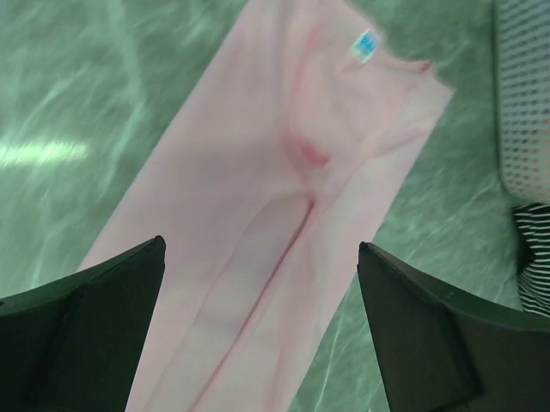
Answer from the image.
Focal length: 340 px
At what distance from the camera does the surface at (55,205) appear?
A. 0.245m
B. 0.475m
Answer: A. 0.245m
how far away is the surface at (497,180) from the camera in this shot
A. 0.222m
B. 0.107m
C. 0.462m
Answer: C. 0.462m
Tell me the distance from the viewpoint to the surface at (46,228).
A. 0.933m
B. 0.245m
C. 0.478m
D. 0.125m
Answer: B. 0.245m
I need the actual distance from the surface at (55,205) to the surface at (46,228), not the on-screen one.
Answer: 0.018m
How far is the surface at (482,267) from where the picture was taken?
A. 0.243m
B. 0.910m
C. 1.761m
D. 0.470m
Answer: D. 0.470m
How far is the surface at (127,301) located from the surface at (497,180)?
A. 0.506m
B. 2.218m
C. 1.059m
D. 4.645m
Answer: A. 0.506m
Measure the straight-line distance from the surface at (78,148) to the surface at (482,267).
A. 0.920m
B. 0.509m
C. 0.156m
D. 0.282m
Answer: B. 0.509m
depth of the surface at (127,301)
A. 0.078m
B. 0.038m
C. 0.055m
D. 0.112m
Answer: D. 0.112m
